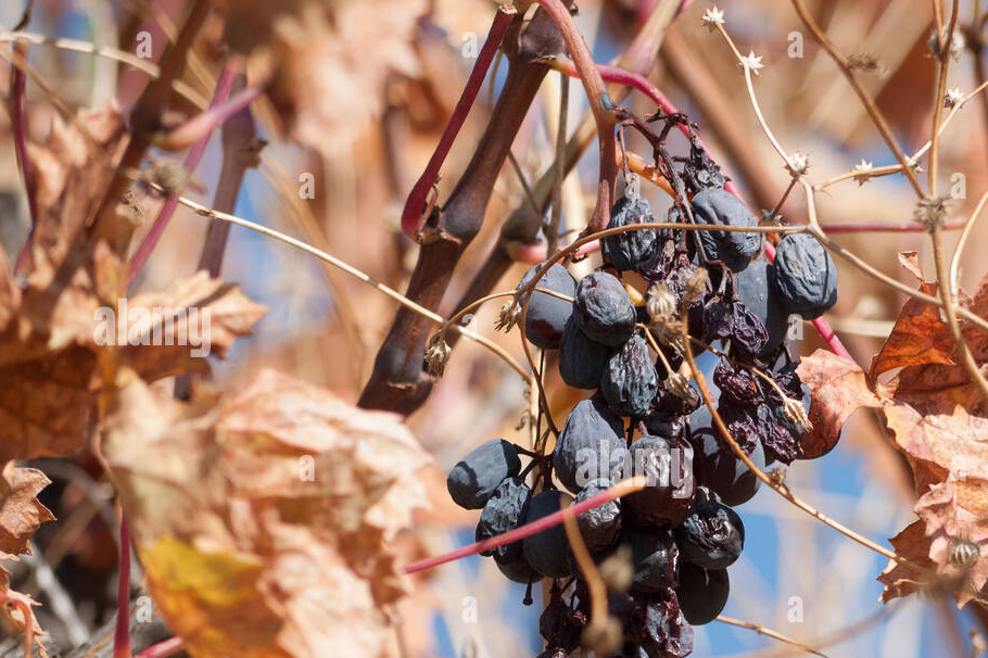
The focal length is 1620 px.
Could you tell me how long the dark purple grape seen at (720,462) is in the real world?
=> 2.0 centimetres.
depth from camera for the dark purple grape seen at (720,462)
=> 31.3 centimetres.
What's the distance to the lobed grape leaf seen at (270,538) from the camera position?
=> 27.5 centimetres.
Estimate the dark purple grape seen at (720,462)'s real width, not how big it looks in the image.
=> 1.4 centimetres.
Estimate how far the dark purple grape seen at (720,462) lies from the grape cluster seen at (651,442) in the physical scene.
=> 2.0 centimetres.
